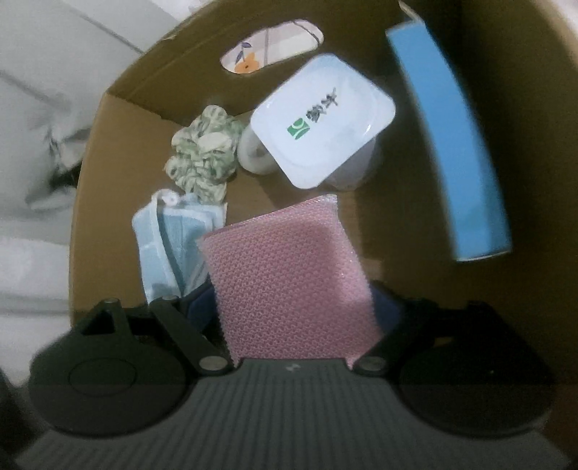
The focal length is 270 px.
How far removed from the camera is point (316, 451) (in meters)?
0.036

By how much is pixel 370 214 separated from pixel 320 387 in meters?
0.148

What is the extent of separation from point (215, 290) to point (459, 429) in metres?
0.115

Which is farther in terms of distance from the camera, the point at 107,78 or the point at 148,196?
the point at 107,78

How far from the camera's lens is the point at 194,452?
33mm

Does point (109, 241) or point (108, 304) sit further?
point (109, 241)

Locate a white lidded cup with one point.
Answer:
(321, 122)

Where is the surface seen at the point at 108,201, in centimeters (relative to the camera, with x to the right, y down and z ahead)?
(-15.1, -2.8, 18.2)

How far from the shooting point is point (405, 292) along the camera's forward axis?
0.164 metres

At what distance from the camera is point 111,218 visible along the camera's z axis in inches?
7.18

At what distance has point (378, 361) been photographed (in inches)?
2.39

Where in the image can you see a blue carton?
(451, 144)

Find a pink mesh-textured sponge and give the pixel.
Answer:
(285,274)

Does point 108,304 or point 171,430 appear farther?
point 108,304

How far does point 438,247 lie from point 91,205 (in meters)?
0.253

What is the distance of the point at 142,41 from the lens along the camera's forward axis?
0.731 meters

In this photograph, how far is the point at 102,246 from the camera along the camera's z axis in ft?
0.563

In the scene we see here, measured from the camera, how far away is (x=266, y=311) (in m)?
0.121

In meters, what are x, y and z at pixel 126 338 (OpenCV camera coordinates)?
(-0.048, 0.029, 0.062)

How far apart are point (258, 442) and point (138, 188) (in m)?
0.230

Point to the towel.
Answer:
(162,238)
